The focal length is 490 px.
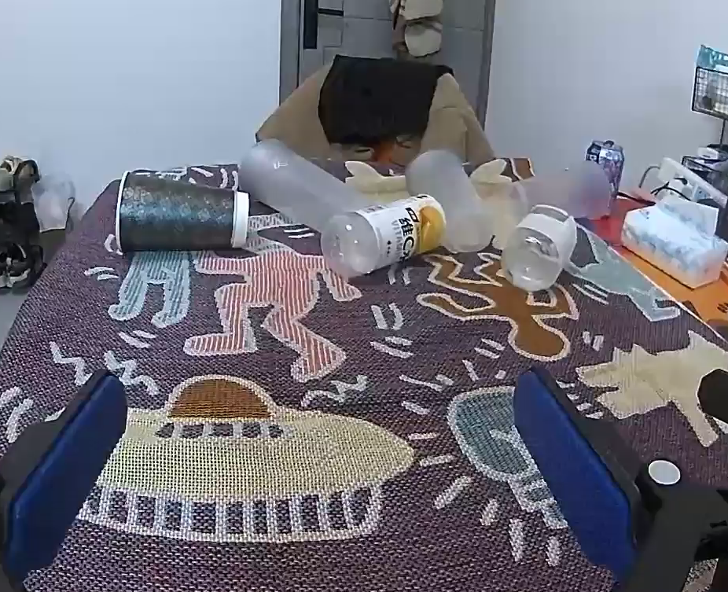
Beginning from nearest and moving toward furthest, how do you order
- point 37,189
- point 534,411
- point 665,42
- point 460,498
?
point 534,411
point 460,498
point 665,42
point 37,189

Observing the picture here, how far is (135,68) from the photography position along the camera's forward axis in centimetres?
154.6

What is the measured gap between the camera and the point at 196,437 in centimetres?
27.6

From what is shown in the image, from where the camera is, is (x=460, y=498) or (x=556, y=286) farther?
(x=556, y=286)

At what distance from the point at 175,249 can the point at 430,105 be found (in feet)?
2.65

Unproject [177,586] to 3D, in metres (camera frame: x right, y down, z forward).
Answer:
(-0.086, 0.147, 0.195)

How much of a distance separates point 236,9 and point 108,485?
70.03 inches

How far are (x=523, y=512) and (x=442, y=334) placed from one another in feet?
0.59

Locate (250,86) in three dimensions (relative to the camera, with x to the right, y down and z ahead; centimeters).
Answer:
(-43.1, -80.5, 170.1)

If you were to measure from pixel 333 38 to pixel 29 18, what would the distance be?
1240 mm

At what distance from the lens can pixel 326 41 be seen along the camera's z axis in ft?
5.50

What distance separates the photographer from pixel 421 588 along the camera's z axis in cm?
21.1

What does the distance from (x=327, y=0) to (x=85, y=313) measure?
167.7 centimetres

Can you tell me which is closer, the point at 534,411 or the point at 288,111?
the point at 534,411

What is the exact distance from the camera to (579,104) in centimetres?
138.1

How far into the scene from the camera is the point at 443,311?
43.6 centimetres

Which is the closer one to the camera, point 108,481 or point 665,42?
point 108,481

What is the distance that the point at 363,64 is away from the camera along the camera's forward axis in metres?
1.14

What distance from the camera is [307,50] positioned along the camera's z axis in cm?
167.9

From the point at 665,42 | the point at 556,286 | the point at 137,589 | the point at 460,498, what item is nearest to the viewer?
the point at 137,589

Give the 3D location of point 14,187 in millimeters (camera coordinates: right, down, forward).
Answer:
(-1317, -377, 1447)

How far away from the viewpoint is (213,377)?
1.097 feet
